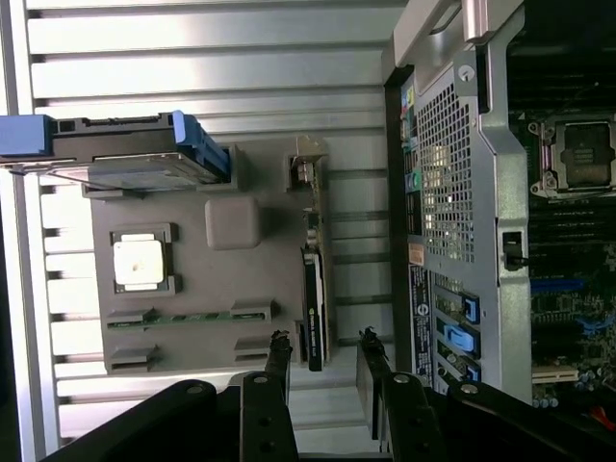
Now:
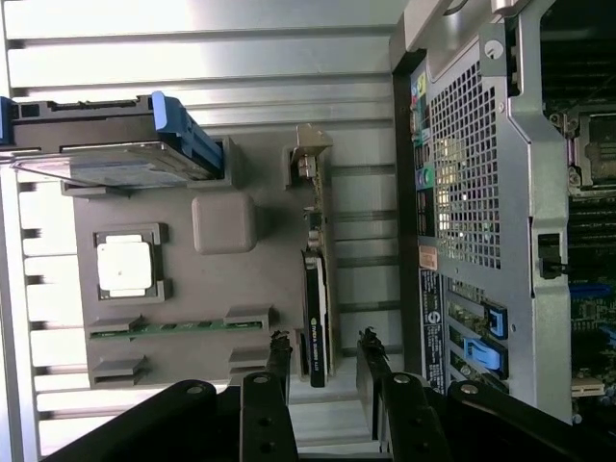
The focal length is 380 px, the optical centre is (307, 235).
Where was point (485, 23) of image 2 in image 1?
[459, 50]
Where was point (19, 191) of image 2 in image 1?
[41, 193]
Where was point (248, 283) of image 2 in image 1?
[252, 278]
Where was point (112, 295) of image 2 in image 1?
[126, 288]
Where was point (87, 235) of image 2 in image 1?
[103, 234]
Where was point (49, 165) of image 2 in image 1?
[79, 172]
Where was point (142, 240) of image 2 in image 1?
[155, 238]
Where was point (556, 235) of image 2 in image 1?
[518, 233]
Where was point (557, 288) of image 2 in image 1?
[519, 278]
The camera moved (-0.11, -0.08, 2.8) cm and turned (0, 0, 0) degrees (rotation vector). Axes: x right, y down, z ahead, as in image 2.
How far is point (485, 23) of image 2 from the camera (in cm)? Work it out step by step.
In image 1: (459, 50)
Lens distortion: small
With the camera's turn undone = (459, 50) rotated by (0, 0, 0) degrees = (459, 50)
Disparity in y = 50 - 23 = 27 px
Pixels from centre = 50 - 235 = -185 px
Depth = (focal length × move down - pixels from centre × move ahead) / disparity = (380 × (-0.08) - (-185) × 2.8) / 27 = (-30.4 - (-518)) / 27 = 487.6 / 27 = 18.1 cm
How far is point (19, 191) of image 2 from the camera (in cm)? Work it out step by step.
In image 1: (41, 193)
Lens distortion: small
With the camera's turn undone = (41, 193) rotated by (0, 0, 0) degrees = (41, 193)
Disparity in x = 41 - 19 = 22 px
Pixels from centre = 41 - 307 = -266 px
Depth = (focal length × move right - pixels from centre × move ahead) / disparity = (380 × (-0.11) - (-266) × 2.8) / 22 = (-41.8 - (-744.8)) / 22 = 703 / 22 = 32.0 cm
